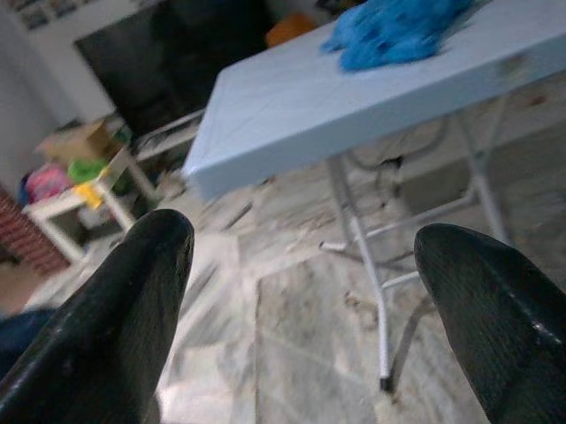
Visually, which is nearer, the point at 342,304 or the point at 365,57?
the point at 365,57

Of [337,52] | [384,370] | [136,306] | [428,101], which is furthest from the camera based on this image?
[384,370]

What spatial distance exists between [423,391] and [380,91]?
0.735m

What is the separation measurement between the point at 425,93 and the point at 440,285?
0.356 m

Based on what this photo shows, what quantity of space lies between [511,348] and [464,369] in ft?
0.062

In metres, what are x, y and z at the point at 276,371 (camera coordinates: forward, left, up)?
(1.015, 0.023, -0.456)

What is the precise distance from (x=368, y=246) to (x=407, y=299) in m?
0.256

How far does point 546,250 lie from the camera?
38.90 inches

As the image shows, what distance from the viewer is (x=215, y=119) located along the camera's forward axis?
23.44 inches

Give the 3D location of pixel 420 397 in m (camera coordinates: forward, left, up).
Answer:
(0.826, -0.319, -0.433)

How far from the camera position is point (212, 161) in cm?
42.7

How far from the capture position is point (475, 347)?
0.075 m

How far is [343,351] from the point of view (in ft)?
3.237

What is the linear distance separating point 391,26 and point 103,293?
1.740 ft

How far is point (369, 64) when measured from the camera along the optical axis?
0.491 metres

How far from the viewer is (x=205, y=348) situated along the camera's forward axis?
1.177 meters

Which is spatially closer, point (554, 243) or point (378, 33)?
point (378, 33)

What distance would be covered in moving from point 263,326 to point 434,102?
37.03 inches

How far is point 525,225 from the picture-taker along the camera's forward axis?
1087mm

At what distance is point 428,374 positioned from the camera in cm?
85.6

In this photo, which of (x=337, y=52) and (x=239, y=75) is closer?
(x=337, y=52)

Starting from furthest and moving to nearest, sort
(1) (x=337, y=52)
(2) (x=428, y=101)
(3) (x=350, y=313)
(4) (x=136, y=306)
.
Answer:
(3) (x=350, y=313) → (1) (x=337, y=52) → (2) (x=428, y=101) → (4) (x=136, y=306)

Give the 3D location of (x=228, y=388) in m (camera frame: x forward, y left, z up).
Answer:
(1.029, 0.161, -0.512)
